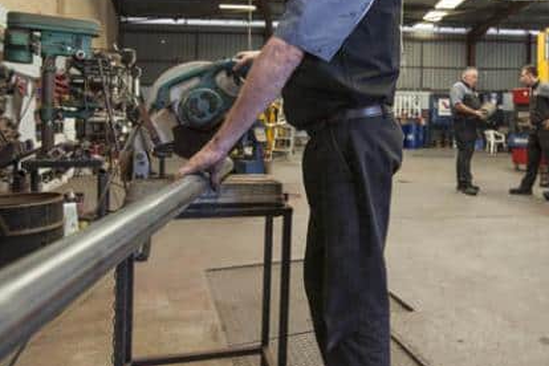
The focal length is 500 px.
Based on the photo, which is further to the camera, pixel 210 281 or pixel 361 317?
pixel 210 281

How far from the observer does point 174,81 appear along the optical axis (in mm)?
1473

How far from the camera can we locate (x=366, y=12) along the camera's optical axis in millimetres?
1154

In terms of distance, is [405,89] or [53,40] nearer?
[53,40]

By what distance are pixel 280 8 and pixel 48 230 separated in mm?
13677

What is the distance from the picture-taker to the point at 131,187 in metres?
1.47

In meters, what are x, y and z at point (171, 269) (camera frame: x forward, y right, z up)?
(3.31, -0.62, -0.53)

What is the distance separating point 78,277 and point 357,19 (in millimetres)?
818

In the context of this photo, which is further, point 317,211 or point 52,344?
point 52,344

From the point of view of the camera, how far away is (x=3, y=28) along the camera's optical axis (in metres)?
5.04

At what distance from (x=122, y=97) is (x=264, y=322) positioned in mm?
4775

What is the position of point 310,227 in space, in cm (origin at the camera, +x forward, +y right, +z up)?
(154, 12, -13)

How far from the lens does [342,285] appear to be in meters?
1.26

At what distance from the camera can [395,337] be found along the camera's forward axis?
222 cm

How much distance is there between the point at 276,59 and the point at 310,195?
0.44 meters

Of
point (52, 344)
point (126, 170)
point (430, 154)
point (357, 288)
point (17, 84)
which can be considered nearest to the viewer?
point (357, 288)

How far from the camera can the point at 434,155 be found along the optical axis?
12.7m

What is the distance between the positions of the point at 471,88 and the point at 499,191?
140 cm

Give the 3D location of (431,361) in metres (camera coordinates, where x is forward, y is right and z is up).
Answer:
(2.01, 0.64, -0.71)

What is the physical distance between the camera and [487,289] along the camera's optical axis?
2.77 meters

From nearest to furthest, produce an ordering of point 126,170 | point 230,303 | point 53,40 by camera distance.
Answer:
point 126,170, point 230,303, point 53,40

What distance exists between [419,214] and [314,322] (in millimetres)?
3489

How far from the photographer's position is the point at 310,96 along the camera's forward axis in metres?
1.26
